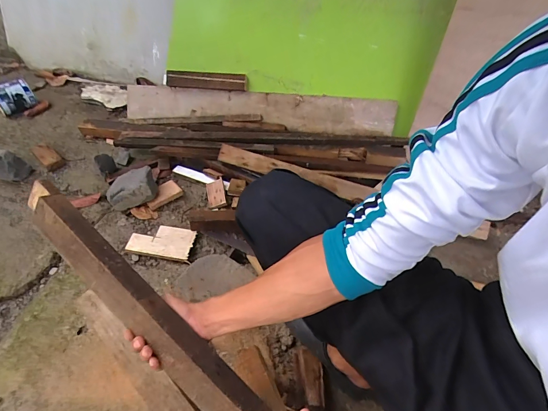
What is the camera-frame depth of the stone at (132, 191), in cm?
102.5
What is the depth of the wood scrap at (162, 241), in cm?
94.9
